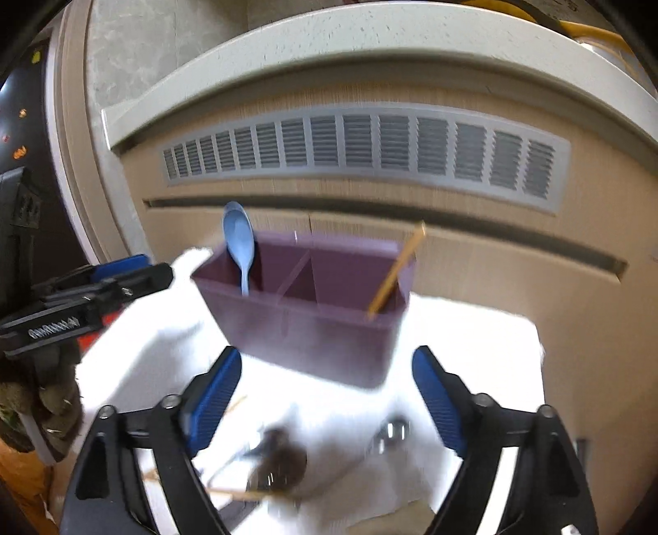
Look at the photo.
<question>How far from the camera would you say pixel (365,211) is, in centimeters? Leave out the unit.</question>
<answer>27.4</answer>
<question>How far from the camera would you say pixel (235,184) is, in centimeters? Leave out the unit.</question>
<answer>31.6</answer>
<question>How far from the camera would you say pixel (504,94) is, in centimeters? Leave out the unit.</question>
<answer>13.3</answer>
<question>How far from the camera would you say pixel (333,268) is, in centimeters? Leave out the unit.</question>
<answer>22.7</answer>
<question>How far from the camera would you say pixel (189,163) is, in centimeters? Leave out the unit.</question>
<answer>32.5</answer>
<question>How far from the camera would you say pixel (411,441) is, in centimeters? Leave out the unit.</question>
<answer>16.8</answer>
